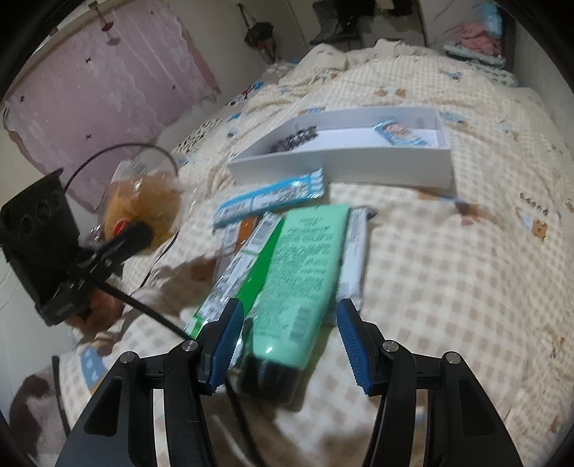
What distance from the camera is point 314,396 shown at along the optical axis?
0.322 feet

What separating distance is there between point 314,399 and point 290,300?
0.058 m

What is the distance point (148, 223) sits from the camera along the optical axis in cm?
12.0

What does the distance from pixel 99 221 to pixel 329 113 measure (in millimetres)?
363

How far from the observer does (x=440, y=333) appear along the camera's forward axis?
9.9 centimetres

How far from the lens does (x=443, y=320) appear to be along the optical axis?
0.102 meters

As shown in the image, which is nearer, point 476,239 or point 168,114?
point 476,239

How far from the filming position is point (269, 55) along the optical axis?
156.1 cm

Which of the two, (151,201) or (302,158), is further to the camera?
(302,158)

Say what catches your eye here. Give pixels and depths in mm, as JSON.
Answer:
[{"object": "blue-and-white packet", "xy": [269, 200], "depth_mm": 206}, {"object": "white box", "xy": [344, 165], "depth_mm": 193}, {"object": "bread bun", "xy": [143, 200], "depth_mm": 117}, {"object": "blue packet", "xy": [399, 133], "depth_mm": 241}, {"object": "checked quilt", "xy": [448, 269], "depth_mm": 120}, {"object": "dark hair clip", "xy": [294, 139], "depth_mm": 324}]

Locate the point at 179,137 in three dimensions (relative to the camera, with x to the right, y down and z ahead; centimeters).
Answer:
(-80.8, -79.7, 135.0)

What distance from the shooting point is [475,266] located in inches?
4.45

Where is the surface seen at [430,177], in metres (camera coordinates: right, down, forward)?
(0.120, -0.058, 0.154)

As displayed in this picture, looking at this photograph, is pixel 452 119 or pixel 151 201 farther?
pixel 452 119

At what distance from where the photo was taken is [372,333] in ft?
0.261

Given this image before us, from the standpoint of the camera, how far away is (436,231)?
0.468 ft

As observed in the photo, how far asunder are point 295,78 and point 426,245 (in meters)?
0.878

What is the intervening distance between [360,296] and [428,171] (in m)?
0.120
